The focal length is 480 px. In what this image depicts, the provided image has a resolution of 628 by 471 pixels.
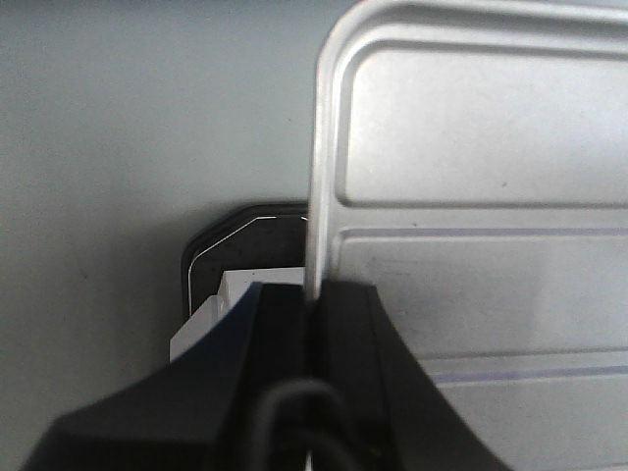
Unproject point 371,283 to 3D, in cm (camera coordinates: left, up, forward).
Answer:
(-1.9, -1.9, 13.0)

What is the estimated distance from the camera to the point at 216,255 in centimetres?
98.2

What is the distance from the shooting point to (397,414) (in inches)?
2.88

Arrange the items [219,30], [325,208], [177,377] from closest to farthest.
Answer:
[177,377] < [325,208] < [219,30]

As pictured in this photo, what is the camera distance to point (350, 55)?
110 millimetres

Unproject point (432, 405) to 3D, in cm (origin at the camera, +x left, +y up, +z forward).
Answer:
(-2.1, -3.0, 7.6)

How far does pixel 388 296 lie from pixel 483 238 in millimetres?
31

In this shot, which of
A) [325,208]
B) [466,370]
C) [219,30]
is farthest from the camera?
[219,30]

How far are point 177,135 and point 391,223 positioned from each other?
31.59 inches

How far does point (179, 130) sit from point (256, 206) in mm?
315

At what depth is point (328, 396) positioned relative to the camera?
0.267 ft

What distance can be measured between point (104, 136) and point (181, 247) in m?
0.277

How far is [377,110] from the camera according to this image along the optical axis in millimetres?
115

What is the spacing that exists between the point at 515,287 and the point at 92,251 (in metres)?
0.916

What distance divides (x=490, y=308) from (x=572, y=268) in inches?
1.04

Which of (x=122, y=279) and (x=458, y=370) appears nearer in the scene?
(x=458, y=370)

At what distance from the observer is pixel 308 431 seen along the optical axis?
0.269ft

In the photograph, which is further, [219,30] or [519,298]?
[219,30]

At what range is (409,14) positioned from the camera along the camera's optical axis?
112mm

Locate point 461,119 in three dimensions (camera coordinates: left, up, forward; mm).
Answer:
(-37, 22, 112)

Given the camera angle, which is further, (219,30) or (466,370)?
(219,30)

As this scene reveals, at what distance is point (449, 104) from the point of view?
0.113 metres

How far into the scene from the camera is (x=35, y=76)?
0.883 m
